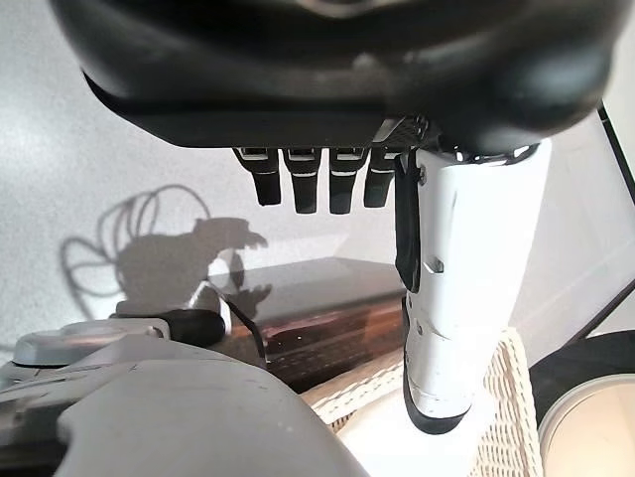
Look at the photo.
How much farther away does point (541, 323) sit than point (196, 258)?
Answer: 15.6 inches.
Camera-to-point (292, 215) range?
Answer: 26.0 inches.
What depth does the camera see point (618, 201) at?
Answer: 48.3 inches.
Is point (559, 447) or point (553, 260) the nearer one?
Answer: Point (559, 447).
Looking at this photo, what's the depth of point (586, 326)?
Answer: 42.7 inches.
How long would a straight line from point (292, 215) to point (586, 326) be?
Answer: 43.5 inches.
